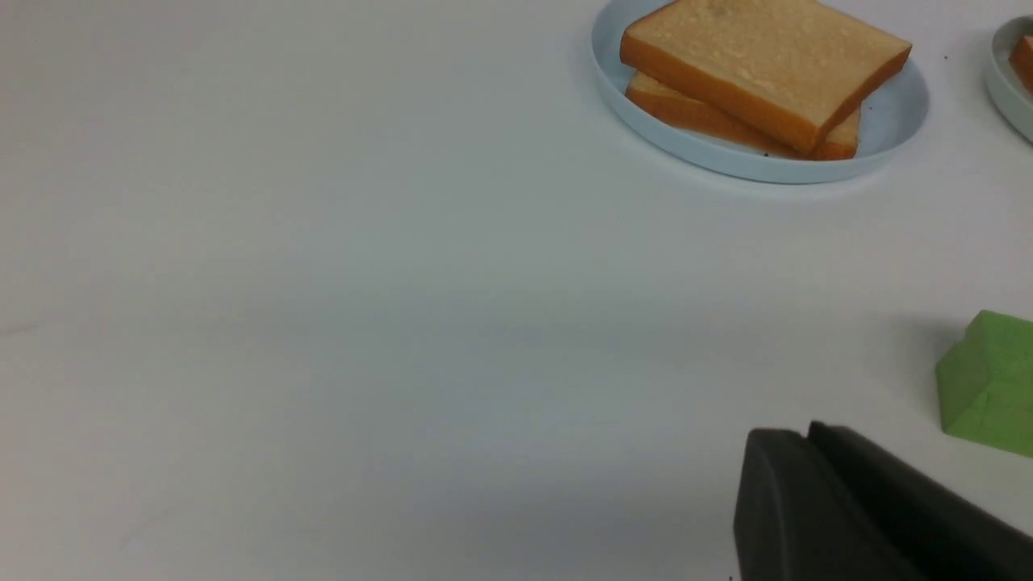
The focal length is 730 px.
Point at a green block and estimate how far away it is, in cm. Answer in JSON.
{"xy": [989, 382], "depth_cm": 24.3}
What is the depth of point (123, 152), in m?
0.326
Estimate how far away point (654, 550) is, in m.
0.223
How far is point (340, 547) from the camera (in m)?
0.216
